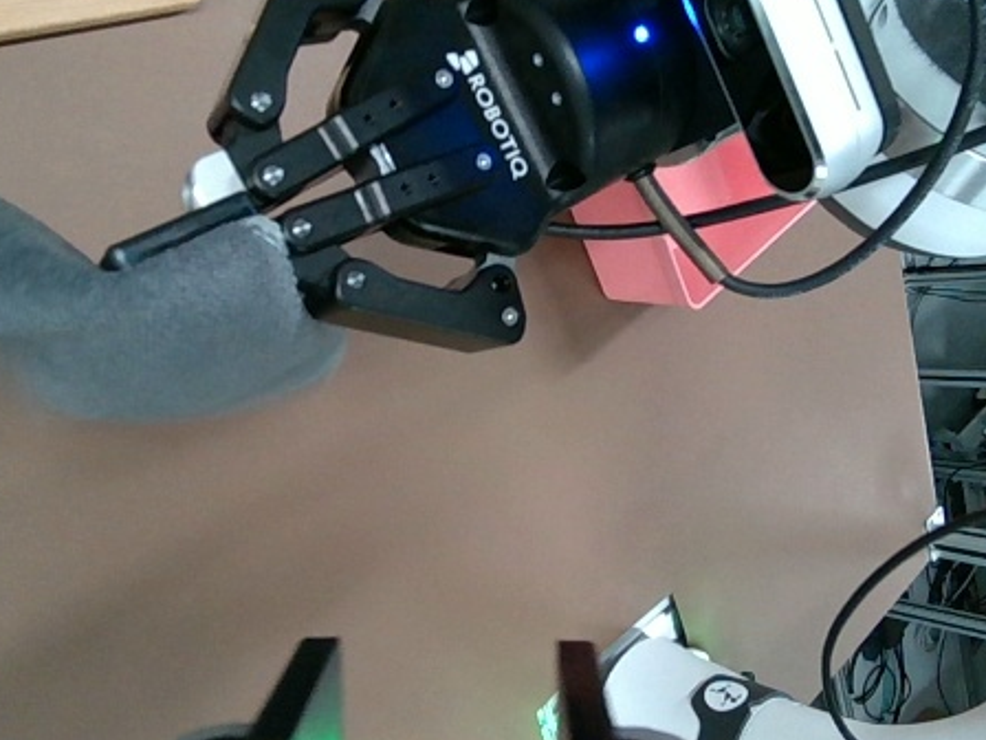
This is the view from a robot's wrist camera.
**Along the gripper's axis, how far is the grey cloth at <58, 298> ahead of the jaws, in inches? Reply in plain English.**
Moving straight along its axis, the tool tip reaches the level of the grey cloth at <58, 298> after 1.4 inches.

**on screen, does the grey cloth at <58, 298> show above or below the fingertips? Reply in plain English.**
The grey cloth at <58, 298> appears above the fingertips in the image.

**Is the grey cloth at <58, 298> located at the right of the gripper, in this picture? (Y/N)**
N

